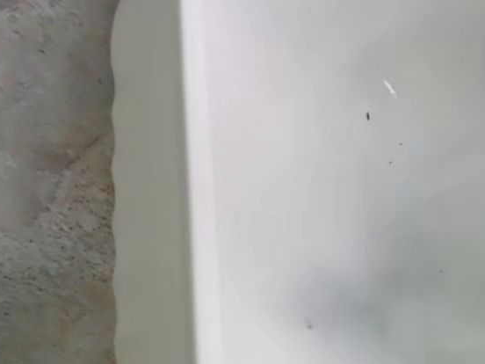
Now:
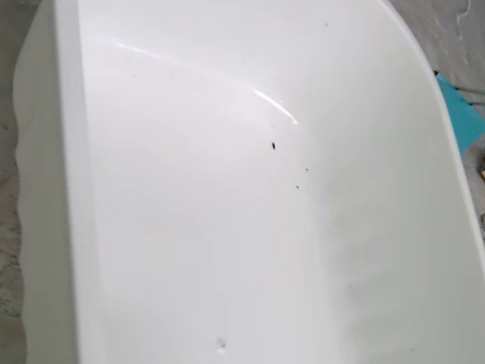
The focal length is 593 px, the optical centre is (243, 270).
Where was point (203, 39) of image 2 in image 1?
out of view
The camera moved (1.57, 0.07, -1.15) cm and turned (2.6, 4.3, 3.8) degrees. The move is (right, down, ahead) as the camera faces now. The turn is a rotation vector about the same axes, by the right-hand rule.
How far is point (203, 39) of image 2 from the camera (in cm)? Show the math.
In image 1: out of view, so can't triangulate
Depth ~ 22.3 cm
